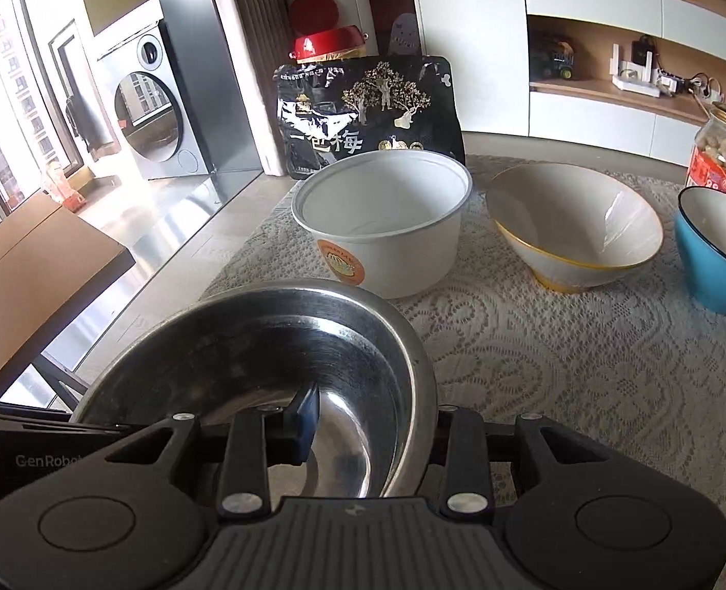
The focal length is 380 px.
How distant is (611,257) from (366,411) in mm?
261

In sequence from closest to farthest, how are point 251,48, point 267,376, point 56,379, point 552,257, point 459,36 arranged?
point 267,376 → point 552,257 → point 56,379 → point 251,48 → point 459,36

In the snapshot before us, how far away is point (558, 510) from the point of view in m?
0.050

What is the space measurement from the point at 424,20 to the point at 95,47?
1709mm

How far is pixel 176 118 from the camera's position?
59.70 inches

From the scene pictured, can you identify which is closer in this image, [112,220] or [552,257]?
[552,257]

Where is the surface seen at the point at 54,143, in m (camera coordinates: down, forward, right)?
(-1.113, 1.931, -2.233)

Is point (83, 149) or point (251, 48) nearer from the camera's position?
point (251, 48)

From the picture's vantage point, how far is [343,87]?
1.271ft

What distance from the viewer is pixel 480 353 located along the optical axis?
0.264m

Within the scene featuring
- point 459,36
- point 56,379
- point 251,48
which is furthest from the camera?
point 459,36

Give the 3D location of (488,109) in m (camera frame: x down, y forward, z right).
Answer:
(-0.805, 1.454, 0.545)

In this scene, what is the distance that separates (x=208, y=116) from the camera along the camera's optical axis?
4.816 ft

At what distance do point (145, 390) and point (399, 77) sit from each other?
37.4 cm

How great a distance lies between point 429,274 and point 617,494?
9.91 inches

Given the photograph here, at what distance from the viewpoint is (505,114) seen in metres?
1.440

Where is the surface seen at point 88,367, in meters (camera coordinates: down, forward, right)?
(0.210, 0.895, -0.803)

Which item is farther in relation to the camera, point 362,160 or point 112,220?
point 112,220

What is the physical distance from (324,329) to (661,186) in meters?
0.499

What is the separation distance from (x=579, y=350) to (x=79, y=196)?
280.6 centimetres

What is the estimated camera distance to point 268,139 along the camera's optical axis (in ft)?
4.558

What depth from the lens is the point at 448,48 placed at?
52.09 inches

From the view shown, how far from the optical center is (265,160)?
1.483 m
